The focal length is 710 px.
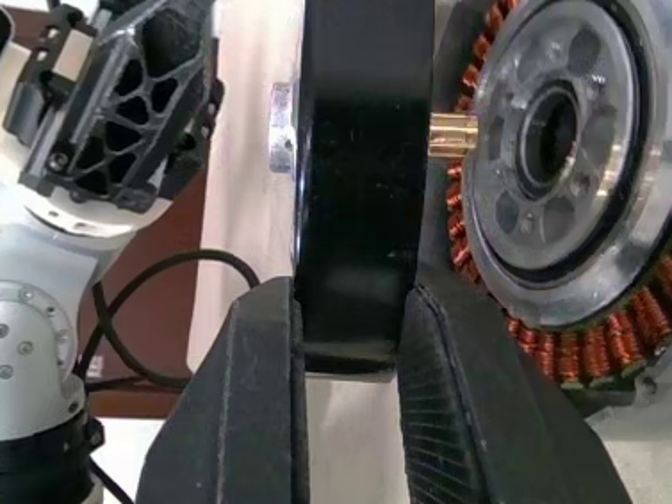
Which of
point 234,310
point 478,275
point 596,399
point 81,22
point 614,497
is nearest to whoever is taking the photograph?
point 614,497

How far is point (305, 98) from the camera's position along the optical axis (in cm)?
8.5

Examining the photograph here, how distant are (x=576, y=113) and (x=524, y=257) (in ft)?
0.09

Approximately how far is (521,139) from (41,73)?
0.455 feet

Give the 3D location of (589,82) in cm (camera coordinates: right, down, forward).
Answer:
(4.0, -2.7, 11.2)

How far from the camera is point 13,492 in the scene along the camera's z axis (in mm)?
267

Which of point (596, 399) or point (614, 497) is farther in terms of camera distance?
point (596, 399)

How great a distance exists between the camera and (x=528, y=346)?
0.407 feet

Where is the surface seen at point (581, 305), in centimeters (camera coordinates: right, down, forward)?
(3.8, 0.8, 11.2)

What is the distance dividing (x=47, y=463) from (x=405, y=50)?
0.821 feet

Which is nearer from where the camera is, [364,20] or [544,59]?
[364,20]

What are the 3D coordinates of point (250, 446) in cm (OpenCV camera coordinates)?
(-0.8, 1.7, 6.3)

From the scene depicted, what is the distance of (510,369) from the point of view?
0.07 m

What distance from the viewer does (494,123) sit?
139 millimetres

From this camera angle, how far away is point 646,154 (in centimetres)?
10.1

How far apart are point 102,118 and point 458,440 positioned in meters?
0.16

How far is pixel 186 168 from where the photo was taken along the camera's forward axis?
0.738 ft

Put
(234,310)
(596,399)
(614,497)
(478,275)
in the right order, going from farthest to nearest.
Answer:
1. (478,275)
2. (596,399)
3. (234,310)
4. (614,497)

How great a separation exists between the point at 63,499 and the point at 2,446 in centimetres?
3.8

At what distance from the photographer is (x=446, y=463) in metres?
0.07

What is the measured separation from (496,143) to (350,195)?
0.199ft

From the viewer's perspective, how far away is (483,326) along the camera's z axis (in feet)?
0.26

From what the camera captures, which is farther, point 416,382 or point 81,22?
point 81,22
